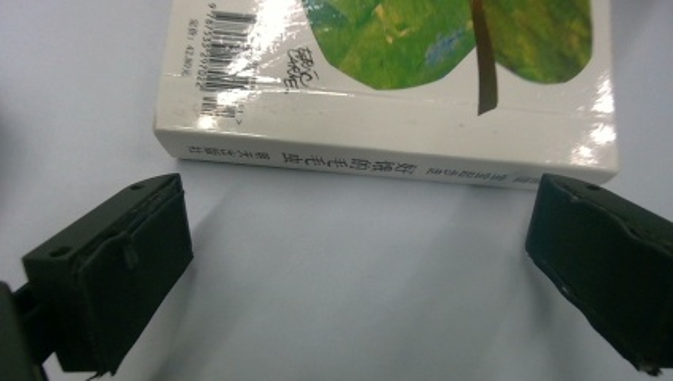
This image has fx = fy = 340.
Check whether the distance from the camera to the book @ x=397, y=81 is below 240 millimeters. yep
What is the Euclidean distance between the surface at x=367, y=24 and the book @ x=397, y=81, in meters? 0.021 meters
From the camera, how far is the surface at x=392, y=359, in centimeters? 8.7 centimeters
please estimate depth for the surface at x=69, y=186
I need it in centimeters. 10.3 centimeters
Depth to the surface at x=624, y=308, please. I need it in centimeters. 6.3 centimeters
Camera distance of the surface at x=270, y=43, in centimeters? 10.0 centimeters
